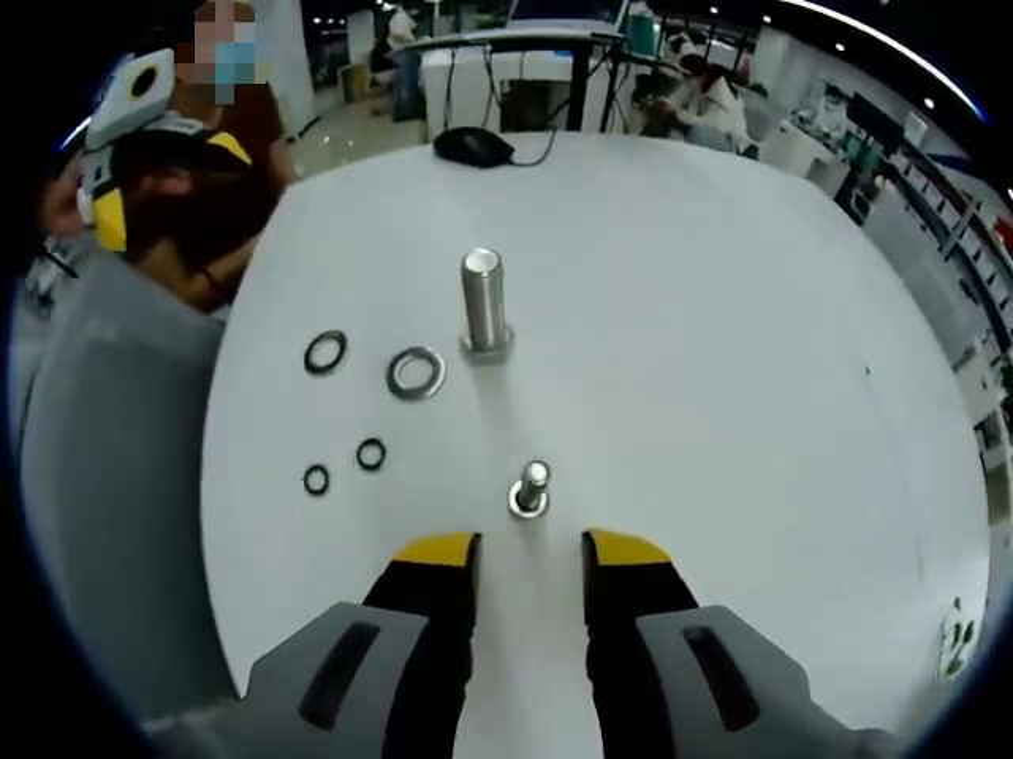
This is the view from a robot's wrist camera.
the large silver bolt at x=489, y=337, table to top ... 6.8cm
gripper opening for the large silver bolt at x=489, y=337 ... 1.9cm
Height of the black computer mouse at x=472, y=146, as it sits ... 3.4cm
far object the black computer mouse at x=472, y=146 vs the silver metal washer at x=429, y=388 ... the black computer mouse
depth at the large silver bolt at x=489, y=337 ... 18.2cm
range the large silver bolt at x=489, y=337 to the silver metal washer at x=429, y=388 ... 4.5cm
